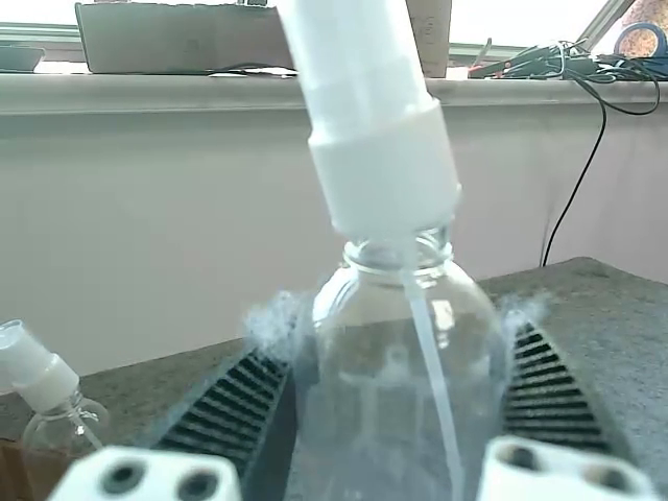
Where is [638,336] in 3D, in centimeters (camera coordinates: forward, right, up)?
(48.3, 31.1, -8.8)

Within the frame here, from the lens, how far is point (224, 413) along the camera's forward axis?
94 millimetres

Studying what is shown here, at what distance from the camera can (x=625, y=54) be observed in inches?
27.83

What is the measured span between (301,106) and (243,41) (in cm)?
7.6

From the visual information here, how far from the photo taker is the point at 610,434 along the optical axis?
7.9cm

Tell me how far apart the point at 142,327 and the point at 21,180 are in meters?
0.166

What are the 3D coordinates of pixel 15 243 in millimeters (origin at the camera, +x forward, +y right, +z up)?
(395, -266, 5)

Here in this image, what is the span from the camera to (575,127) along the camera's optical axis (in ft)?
2.093

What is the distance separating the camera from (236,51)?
0.395m

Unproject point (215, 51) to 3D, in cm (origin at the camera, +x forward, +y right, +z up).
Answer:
(38.8, -9.7, 16.3)

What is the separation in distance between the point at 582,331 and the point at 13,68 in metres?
0.566

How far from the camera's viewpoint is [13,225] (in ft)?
1.282

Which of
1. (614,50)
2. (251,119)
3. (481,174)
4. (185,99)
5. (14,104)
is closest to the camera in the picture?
(14,104)

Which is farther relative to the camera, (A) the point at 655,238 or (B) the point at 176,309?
(A) the point at 655,238

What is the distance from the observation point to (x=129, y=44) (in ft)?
1.198

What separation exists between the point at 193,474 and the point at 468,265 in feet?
1.895

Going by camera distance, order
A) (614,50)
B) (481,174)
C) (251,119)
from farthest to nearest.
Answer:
1. (614,50)
2. (481,174)
3. (251,119)

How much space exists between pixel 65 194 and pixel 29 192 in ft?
0.084

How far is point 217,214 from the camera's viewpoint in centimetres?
46.2

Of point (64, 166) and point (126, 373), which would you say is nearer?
point (64, 166)

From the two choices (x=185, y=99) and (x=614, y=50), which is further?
(x=614, y=50)

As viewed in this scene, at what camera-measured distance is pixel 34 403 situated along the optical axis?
223 mm

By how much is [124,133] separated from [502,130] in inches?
16.96
